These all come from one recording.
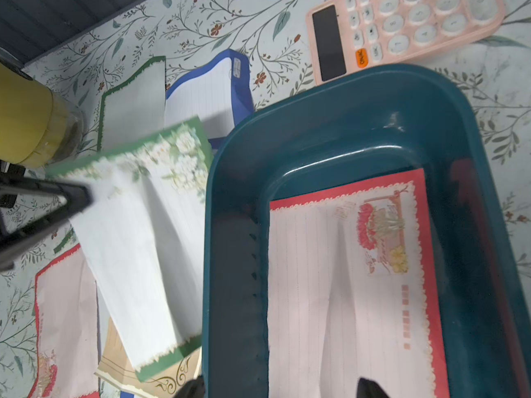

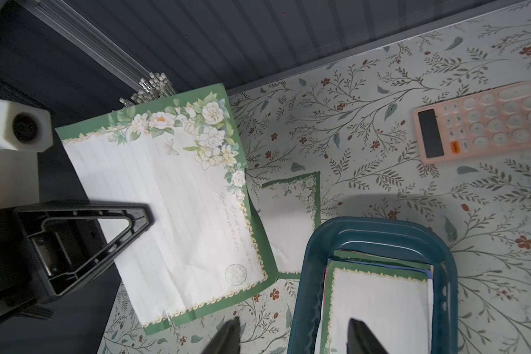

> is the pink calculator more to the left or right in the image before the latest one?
right
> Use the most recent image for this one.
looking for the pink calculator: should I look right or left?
right
